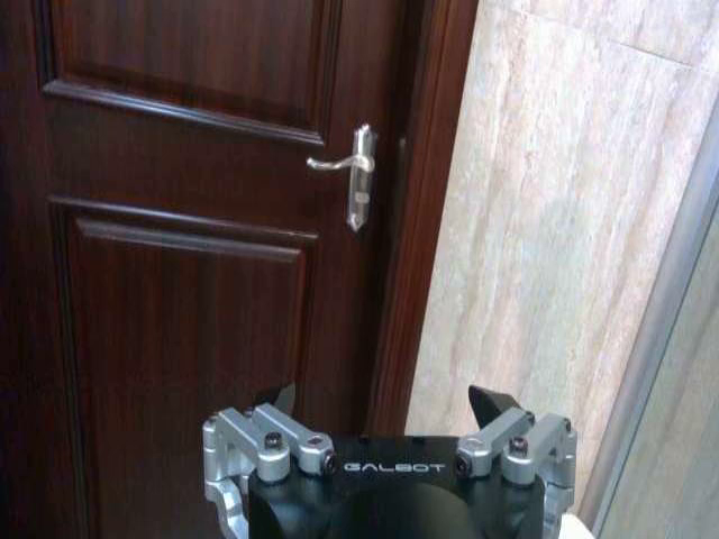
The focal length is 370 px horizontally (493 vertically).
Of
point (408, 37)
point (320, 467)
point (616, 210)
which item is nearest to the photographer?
point (320, 467)

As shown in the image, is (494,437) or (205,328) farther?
(205,328)

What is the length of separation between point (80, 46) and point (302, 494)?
754mm

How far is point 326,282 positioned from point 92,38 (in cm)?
51.8

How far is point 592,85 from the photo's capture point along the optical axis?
675 millimetres

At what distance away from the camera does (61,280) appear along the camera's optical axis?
27.75 inches

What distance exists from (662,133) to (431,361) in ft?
1.847

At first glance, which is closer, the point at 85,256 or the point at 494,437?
the point at 494,437

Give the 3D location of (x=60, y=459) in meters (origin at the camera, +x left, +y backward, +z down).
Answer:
(0.667, -0.800, 0.302)

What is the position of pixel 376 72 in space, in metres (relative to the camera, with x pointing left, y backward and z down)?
(-0.022, -0.698, -0.289)

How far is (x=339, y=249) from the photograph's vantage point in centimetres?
77.1

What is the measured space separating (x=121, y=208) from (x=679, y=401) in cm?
127.2

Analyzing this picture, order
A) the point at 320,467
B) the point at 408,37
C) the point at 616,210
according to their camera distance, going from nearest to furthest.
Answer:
the point at 320,467 < the point at 408,37 < the point at 616,210

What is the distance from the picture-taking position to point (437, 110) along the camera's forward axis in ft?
2.004

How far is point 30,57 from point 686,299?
1.274 meters

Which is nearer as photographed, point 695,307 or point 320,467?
point 320,467

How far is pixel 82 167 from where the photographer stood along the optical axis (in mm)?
664

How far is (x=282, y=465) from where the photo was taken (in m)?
0.142

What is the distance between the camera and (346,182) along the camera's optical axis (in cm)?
73.9

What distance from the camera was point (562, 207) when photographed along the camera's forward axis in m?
0.723

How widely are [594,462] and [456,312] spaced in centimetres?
48.8

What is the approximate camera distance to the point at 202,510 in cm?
89.2

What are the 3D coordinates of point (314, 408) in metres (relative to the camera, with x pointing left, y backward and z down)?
(0.119, -0.860, 0.232)
